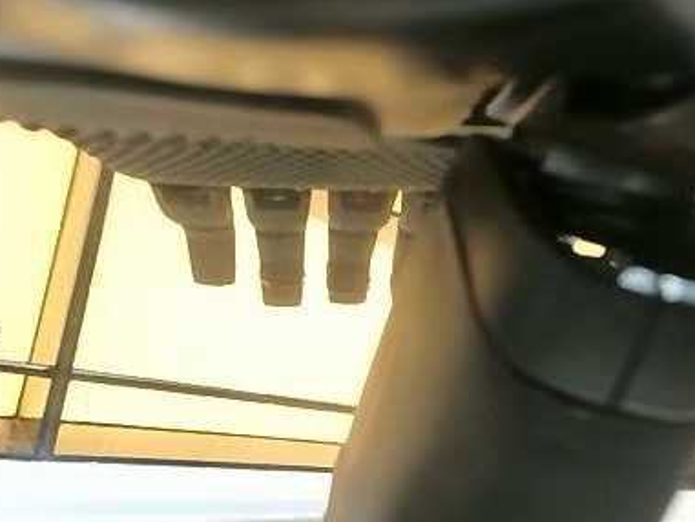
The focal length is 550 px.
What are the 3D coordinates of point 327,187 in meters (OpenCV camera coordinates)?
(-0.003, -0.011, 0.088)

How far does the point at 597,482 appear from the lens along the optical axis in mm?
57

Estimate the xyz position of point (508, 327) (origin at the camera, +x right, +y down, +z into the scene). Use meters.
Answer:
(0.016, 0.007, 0.055)

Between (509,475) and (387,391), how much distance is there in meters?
0.02

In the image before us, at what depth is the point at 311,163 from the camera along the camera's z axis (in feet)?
0.25

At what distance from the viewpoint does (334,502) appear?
0.08 meters

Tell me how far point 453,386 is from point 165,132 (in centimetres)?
4.6

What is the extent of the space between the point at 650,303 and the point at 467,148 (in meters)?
0.03

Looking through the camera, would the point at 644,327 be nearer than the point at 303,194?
Yes

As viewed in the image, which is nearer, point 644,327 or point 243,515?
point 644,327

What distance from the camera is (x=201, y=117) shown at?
0.07 metres

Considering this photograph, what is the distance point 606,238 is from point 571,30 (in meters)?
0.02

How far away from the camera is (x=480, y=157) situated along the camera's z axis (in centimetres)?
6.0

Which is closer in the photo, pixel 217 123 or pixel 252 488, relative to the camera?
pixel 217 123

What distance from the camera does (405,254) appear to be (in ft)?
0.23

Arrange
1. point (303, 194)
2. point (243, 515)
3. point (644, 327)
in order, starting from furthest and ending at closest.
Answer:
1. point (243, 515)
2. point (303, 194)
3. point (644, 327)

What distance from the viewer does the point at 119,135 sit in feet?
0.23

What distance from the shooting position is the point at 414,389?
0.06m

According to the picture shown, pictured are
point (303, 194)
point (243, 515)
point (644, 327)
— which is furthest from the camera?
point (243, 515)

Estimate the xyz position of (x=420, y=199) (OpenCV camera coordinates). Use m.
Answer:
(0.010, -0.008, 0.080)

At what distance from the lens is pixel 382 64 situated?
5.6 cm

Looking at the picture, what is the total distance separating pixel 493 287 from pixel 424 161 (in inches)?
0.86
